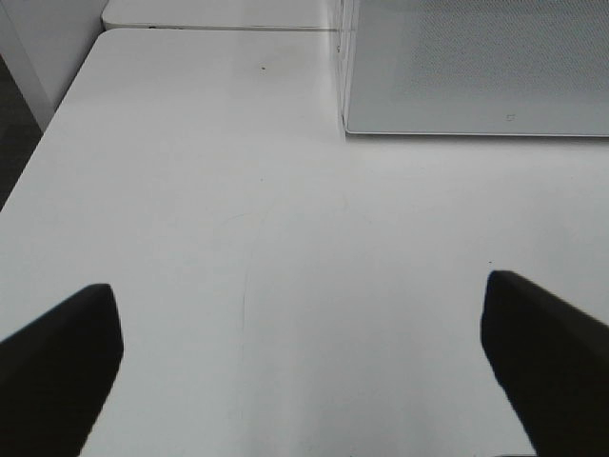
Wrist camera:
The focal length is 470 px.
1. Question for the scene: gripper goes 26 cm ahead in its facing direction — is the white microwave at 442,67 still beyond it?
Yes.
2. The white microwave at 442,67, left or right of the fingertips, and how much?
5.7 in right.
